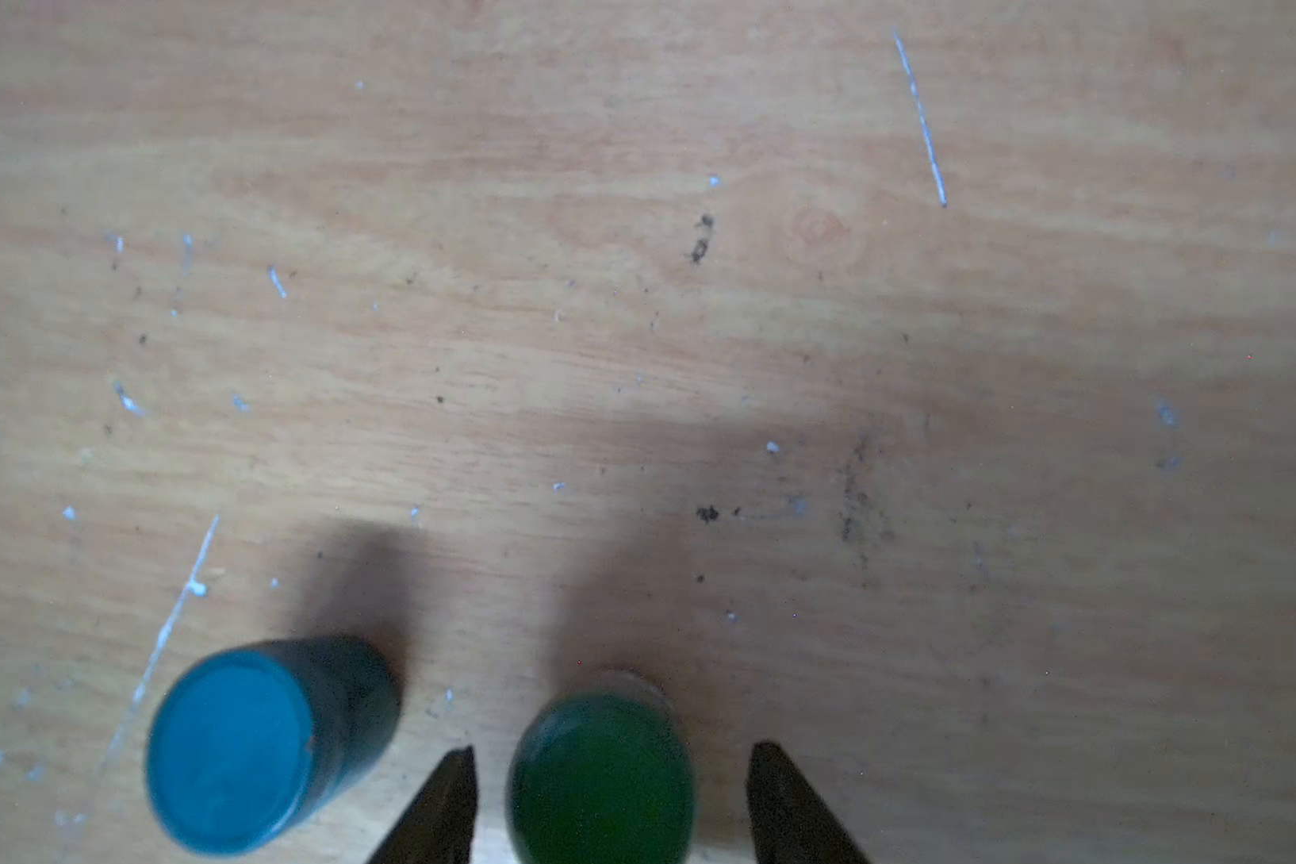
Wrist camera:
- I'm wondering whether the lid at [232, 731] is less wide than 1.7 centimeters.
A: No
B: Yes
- A: No
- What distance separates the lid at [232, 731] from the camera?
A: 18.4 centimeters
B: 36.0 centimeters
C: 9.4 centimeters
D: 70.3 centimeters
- C: 9.4 centimeters
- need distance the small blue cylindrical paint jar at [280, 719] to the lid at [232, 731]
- 0.9 centimeters
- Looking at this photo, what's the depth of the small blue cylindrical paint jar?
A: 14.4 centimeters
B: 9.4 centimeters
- B: 9.4 centimeters
